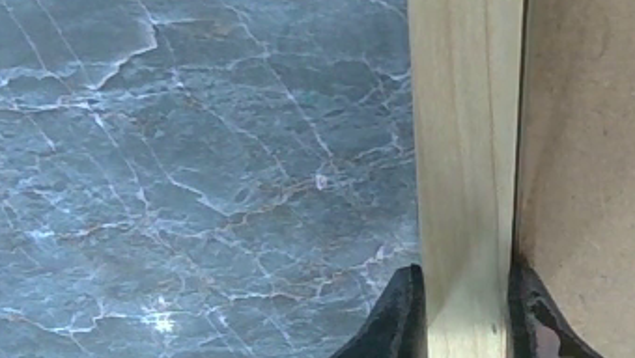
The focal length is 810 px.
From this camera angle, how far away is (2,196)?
17.0 centimetres

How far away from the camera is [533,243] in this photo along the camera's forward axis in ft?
0.456

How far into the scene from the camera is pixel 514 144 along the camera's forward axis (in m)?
0.121

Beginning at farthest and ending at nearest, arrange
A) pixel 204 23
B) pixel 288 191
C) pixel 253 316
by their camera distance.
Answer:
1. pixel 253 316
2. pixel 288 191
3. pixel 204 23

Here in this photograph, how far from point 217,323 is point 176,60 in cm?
6.8

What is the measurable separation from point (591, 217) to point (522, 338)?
0.037 metres

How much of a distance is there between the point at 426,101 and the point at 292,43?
0.078ft

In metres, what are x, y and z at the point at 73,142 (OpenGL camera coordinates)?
(-0.042, 0.006, -0.156)

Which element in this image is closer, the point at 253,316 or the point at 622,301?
the point at 622,301

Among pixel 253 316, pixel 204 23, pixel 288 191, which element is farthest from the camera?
pixel 253 316

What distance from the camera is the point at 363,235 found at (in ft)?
0.513

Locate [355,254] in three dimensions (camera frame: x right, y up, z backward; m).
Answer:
(0.008, -0.015, -0.160)

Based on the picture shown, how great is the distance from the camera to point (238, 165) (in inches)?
5.94

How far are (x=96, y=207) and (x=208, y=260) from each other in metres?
0.023

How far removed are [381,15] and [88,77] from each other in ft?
0.171

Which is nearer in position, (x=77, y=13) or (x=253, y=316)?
(x=77, y=13)

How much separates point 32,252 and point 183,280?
0.031 meters

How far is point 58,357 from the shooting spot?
0.671 ft

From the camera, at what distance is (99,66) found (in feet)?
0.467

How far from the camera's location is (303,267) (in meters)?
0.166

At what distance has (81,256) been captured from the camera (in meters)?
0.178

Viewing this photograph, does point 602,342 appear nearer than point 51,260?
Yes

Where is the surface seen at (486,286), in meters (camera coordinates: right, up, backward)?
(0.030, -0.019, -0.141)
